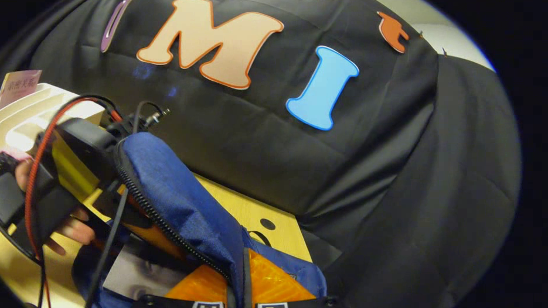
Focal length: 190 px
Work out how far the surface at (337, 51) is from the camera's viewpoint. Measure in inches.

Its depth is about 20.1 inches.

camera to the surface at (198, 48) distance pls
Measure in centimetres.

I'd estimate 44.4 centimetres.

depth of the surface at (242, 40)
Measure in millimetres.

The surface at (242, 40) sits about 456 millimetres away.

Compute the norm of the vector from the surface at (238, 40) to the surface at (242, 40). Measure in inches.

It comes to 0.5 inches.

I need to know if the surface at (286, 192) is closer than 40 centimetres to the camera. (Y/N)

N

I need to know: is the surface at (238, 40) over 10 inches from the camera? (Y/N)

Y

